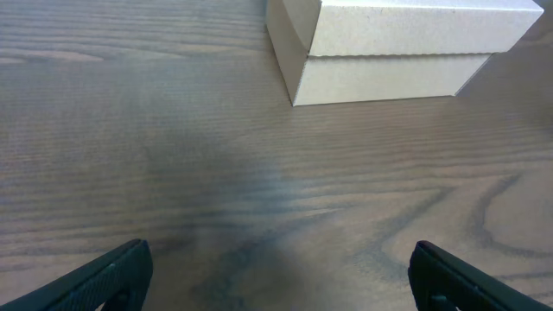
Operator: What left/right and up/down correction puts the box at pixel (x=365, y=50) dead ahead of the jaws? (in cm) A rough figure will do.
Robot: 7 to the right and 5 up
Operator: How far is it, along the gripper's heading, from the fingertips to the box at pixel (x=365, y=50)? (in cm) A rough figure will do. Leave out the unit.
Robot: 16
